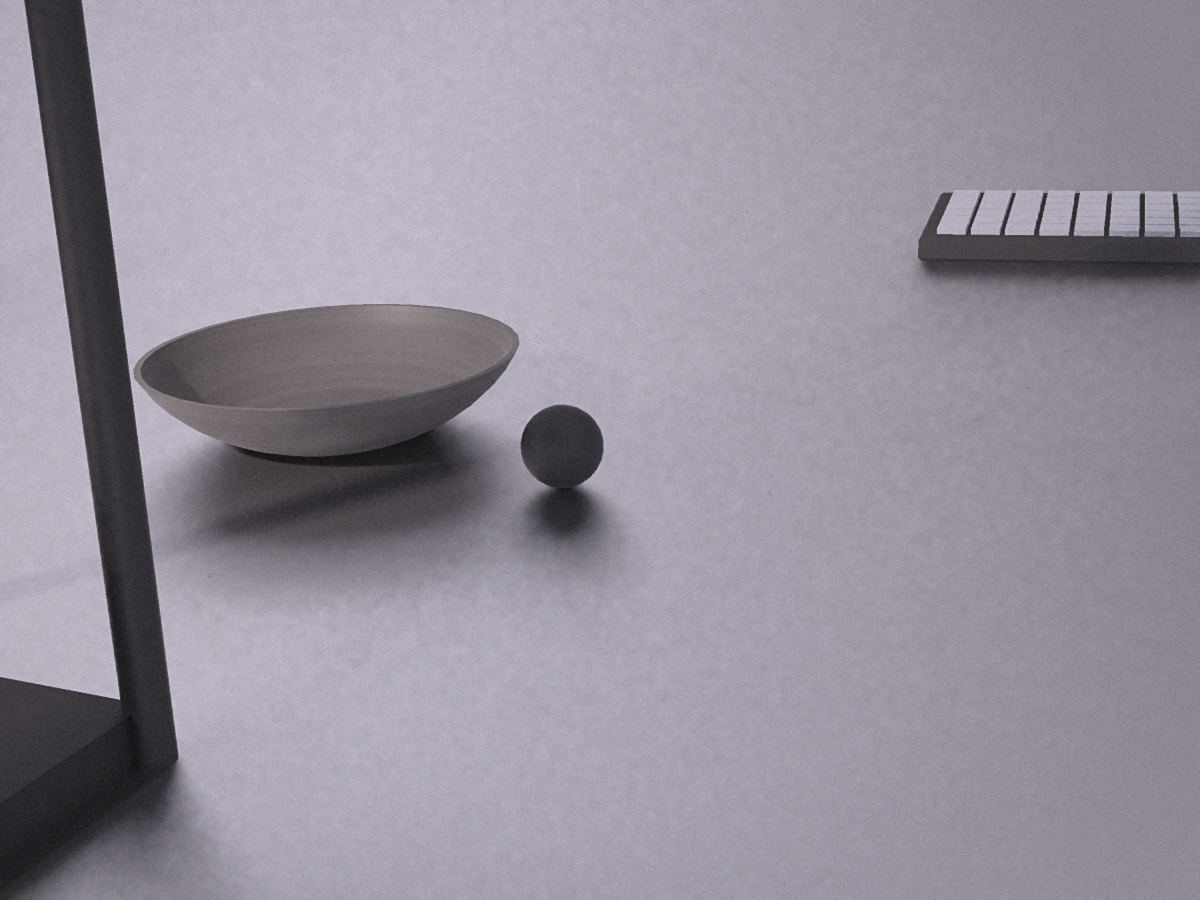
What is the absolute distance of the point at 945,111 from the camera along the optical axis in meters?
1.60

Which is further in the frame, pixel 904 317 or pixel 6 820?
pixel 904 317

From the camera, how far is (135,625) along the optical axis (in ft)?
1.79

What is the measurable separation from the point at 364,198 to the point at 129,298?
0.931ft

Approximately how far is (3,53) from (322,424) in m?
1.70

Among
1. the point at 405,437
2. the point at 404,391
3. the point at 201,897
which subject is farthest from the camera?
the point at 404,391

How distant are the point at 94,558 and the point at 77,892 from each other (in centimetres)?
24.2

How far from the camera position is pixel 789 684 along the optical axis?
596 millimetres

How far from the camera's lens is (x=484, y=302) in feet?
3.49

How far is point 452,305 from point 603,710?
50.7cm

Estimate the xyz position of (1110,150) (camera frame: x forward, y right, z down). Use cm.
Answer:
(140.1, 36.7, -21.6)

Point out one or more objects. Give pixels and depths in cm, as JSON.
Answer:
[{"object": "bowl", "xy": [328, 375], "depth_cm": 91.0}]

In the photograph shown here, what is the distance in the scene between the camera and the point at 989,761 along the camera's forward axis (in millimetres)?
544

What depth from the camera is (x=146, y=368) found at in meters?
0.85

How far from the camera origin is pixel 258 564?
0.71 metres

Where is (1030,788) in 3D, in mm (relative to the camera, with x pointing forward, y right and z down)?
(528, 117, 92)

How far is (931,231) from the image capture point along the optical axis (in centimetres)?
111.6

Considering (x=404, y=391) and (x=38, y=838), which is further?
(x=404, y=391)
